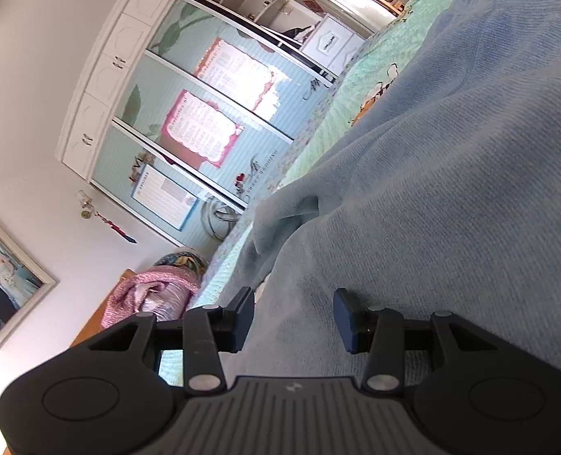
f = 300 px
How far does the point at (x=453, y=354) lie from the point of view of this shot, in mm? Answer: 61 mm
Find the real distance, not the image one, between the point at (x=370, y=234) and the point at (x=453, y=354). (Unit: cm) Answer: 8.3 cm
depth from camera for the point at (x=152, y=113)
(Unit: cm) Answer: 235.1 cm
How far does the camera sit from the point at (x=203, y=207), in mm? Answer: 2697 mm
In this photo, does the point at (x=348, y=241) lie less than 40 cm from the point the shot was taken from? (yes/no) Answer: Yes
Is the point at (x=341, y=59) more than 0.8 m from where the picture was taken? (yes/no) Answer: Yes
